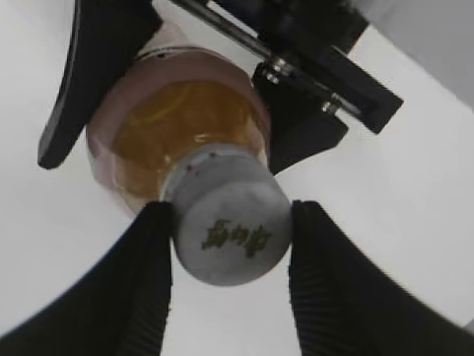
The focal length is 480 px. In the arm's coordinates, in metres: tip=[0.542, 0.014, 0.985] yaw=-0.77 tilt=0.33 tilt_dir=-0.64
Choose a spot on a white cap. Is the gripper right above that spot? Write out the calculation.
White cap: pixel (231, 226)
Going straight down, the gripper lands at: (233, 239)
Offset right in the picture ~ -0.003 m
Offset up in the picture ~ 0.008 m
Picture right, in the arm's axes = (cos(yaw), sin(yaw)) = (cos(-0.77), sin(-0.77)) = (0.718, -0.696)
Picture up, in the arm's axes = (-sin(yaw), cos(yaw)) = (0.696, 0.718)
Move = offset right * picture right + offset up * picture up = -0.003 * (0.718, -0.696) + 0.008 * (0.696, 0.718) = (0.003, 0.008) m
New position = tip + move = (0.542, 0.014) + (0.003, 0.008) = (0.545, 0.022) m
Distance to move = sqrt(0.003**2 + 0.008**2) = 0.009 m
Lined up (within 0.02 m)? 0.009 < 0.02, so yes
